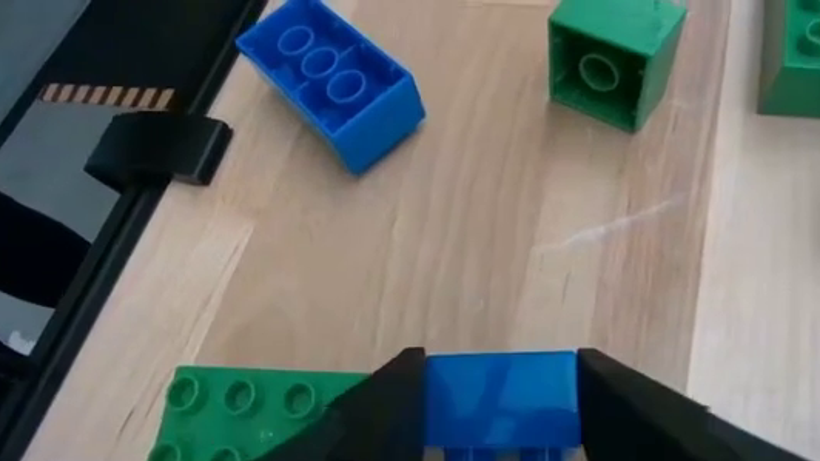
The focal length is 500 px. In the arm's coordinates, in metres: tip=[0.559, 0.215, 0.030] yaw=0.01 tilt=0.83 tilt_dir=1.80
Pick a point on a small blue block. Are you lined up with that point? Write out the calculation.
Small blue block: pixel (501, 404)
Where the gripper would land if it went straight down: (510, 363)
Error right in the picture ≈ -0.001 m
Error up in the picture ≈ -0.011 m
Picture right, in the arm's axes = (cos(yaw), sin(yaw)) = (cos(0.01), sin(0.01)) = (1.000, 0.010)
Picture up, in the arm's axes = (-sin(yaw), cos(yaw)) = (-0.010, 1.000)
Move = error right · picture right + error up · picture up = -0.001 · (1.000, 0.010) + (-0.011) · (-0.010, 1.000) = (-0.001, -0.011) m
Target = tip + move = (0.559, 0.215) + (-0.001, -0.011) = (0.558, 0.204) m
Distance to move = √((-0.001)² + (-0.011)²) = 0.011 m
Lined up (within 0.02 m)? 0.011 < 0.02, so yes
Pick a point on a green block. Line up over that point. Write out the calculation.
Green block: pixel (250, 415)
Where the gripper would land if it went straight down: (510, 363)
Error right in the picture ≈ -0.064 m
Error up in the picture ≈ -0.009 m
Picture right, in the arm's axes = (cos(yaw), sin(yaw)) = (cos(0.01), sin(0.01)) = (1.000, 0.010)
Picture up, in the arm's axes = (-sin(yaw), cos(yaw)) = (-0.010, 1.000)
Move = error right · picture right + error up · picture up = -0.064 · (1.000, 0.010) + (-0.009) · (-0.010, 1.000) = (-0.064, -0.010) m
Target = tip + move = (0.559, 0.215) + (-0.064, -0.010) = (0.495, 0.205) m
Distance to move = √((-0.064)² + (-0.010)²) = 0.065 m
Lined up already (within 0.02 m)? 0.065 ≥ 0.02, so no
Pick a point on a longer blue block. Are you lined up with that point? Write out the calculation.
Longer blue block: pixel (332, 80)
Where the gripper would land if it went straight down: (510, 363)
Error right in the picture ≈ -0.050 m
Error up in the picture ≈ 0.091 m
Picture right, in the arm's axes = (cos(yaw), sin(yaw)) = (cos(0.01), sin(0.01)) = (1.000, 0.010)
Picture up, in the arm's axes = (-sin(yaw), cos(yaw)) = (-0.010, 1.000)
Move = error right · picture right + error up · picture up = -0.050 · (1.000, 0.010) + 0.091 · (-0.010, 1.000) = (-0.051, 0.090) m
Target = tip + move = (0.559, 0.215) + (-0.051, 0.090) = (0.508, 0.305) m
Distance to move = √((-0.051)² + 0.090²) = 0.103 m
Lined up (within 0.02 m)? 0.103 ≥ 0.02, so no
